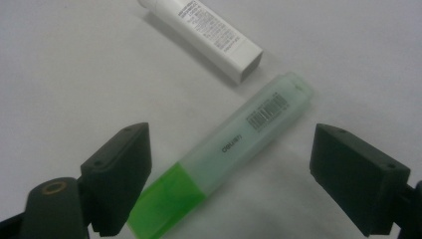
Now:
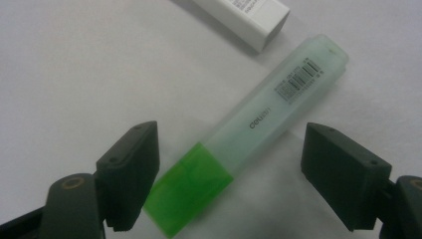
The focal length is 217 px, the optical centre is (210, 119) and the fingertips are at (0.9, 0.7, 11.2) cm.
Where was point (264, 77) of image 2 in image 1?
[240, 106]
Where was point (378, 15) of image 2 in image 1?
[344, 56]
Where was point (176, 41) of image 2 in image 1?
[167, 71]
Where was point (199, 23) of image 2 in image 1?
[188, 56]
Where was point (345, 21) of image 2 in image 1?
[316, 60]
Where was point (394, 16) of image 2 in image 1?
[358, 58]
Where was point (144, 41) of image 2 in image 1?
[139, 69]
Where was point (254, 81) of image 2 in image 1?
[232, 109]
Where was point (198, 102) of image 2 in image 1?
[182, 125]
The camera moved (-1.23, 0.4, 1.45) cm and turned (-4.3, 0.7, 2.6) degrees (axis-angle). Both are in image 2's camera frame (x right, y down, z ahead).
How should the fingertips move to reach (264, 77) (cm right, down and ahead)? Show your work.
In image 1: (240, 106)
Lens distortion: small
Corrected for the turn = (240, 106) rotated by (4.3, -0.7, -2.6) degrees = (237, 88)
Parallax in x = 237 - 264 = -27 px
Pixels from centre = 237 - 210 = 27 px
Depth = (focal length * move right - pixels from centre * move ahead) / parallax = (217 * (-1.23) - 27 * 1.45) / (-27) = (-266.91 - 39.15) / (-27) = -306.06 / (-27) = 11.3 cm
Right of the camera = (x - centre x) * depth / focal length = (264 - 210) * 11.3 / 217 = 2.8 cm
Down from the camera = (y - centre y) * depth / focal length = (77 - 119) * 11.3 / 217 = -2.2 cm
Offset = (right, down, depth) - fingertips = (2.8, -2.2, 11.3) - (0.9, 0.7, 11.2) = (1.9, -2.9, 0.1) cm
Between the fingers? no
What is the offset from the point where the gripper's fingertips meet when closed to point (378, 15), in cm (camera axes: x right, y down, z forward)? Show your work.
In image 1: (344, 56)
Lens distortion: small
Corrected for the turn = (344, 56) rotated by (4.3, -0.7, -2.6) degrees = (340, 32)
Parallax in x = 340 - 378 = -38 px
Pixels from centre = 340 - 210 = 130 px
Depth = (focal length * move right - pixels from centre * move ahead) / parallax = (217 * (-1.23) - 130 * 1.45) / (-38) = (-266.91 - 188.5) / (-38) = -455.41 / (-38) = 12.0 cm
Right of the camera = (x - centre x) * depth / focal length = (378 - 210) * 12.0 / 217 = 9.3 cm
Down from the camera = (y - centre y) * depth / focal length = (15 - 119) * 12.0 / 217 = -5.8 cm
Offset = (right, down, depth) - fingertips = (9.3, -5.8, 12.0) - (0.9, 0.7, 11.2) = (8.4, -6.5, 0.8) cm
Between the fingers? no
